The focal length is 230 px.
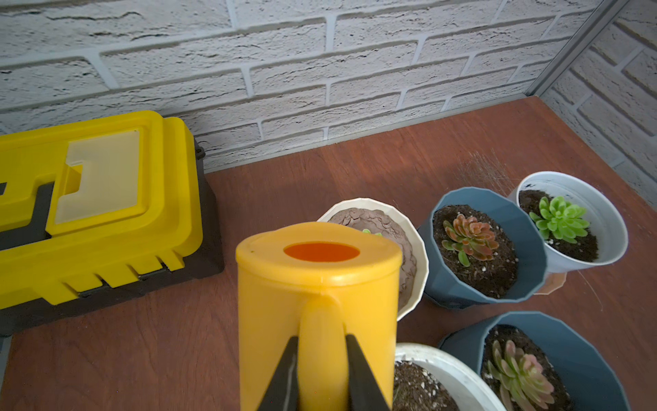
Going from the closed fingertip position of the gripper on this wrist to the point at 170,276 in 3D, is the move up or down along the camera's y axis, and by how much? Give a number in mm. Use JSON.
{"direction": "down", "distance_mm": 29}

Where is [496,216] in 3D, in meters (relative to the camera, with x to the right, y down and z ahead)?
(0.236, 0.006, 0.314)

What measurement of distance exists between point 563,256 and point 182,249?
428 millimetres

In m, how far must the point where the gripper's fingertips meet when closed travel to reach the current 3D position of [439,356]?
0.166

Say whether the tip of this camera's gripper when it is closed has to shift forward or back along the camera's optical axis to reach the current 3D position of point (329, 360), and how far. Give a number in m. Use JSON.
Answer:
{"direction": "back", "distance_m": 0.037}

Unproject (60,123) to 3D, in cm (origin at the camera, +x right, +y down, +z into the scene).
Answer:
(-36.2, -11.5, 31.6)

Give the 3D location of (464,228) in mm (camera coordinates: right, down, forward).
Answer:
(178, 20, 291)

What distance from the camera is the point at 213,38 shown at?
30.1cm

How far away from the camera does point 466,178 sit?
1.498 feet

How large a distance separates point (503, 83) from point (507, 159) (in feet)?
0.691

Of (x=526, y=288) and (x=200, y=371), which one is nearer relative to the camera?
(x=526, y=288)

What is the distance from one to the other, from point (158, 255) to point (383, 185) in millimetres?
368

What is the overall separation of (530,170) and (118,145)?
0.689 m

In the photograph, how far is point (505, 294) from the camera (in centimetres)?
27.9

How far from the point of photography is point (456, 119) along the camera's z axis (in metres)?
0.534

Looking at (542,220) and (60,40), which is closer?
(60,40)

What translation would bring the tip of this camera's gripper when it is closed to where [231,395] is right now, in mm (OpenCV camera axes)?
(-119, 172, 203)

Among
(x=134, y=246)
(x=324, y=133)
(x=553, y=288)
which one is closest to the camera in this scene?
(x=134, y=246)

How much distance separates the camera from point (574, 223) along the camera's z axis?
0.299 metres

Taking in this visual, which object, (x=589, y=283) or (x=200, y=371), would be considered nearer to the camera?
(x=200, y=371)

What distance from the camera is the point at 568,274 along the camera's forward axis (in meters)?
0.384

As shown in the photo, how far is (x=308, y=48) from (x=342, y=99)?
0.115 meters

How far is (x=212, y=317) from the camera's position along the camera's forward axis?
1.105 feet

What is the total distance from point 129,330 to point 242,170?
28.8cm

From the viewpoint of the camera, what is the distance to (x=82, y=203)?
21.6 cm

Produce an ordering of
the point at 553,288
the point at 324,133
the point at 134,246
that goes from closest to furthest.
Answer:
1. the point at 134,246
2. the point at 553,288
3. the point at 324,133

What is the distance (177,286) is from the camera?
1.152 feet
